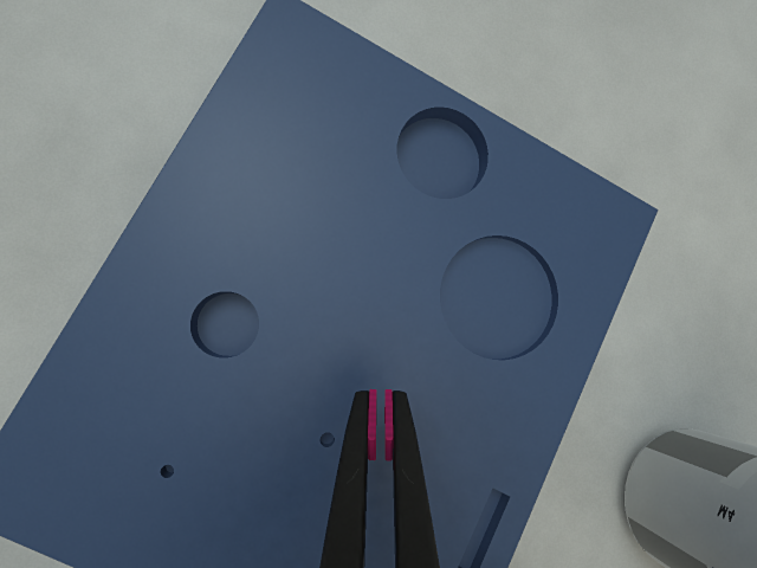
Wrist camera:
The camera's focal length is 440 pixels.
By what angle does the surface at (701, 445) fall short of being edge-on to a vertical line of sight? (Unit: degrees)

0 degrees

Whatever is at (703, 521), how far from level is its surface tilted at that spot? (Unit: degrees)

90 degrees

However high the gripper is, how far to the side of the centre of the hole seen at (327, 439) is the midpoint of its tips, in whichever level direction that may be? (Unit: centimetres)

2.2 centimeters

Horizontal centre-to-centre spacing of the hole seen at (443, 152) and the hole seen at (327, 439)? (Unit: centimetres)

10.9 centimeters

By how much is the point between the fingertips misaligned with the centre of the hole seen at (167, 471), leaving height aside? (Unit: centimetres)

6.8 centimeters

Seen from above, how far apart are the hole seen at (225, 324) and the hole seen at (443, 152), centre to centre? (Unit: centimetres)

9.7 centimeters

